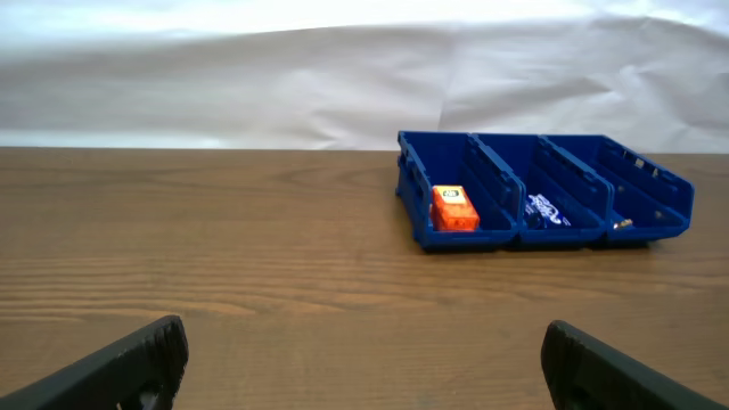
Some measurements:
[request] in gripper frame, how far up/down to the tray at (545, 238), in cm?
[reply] 13.4 centimeters down.
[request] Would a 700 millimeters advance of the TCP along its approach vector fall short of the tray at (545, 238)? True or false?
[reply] False.
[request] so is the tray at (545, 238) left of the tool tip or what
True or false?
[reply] False.
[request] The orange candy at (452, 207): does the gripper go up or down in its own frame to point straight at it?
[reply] Down.
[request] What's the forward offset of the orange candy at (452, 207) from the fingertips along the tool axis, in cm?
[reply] Approx. 29.0 centimeters.
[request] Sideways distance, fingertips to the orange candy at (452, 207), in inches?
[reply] 3.3 inches to the right.
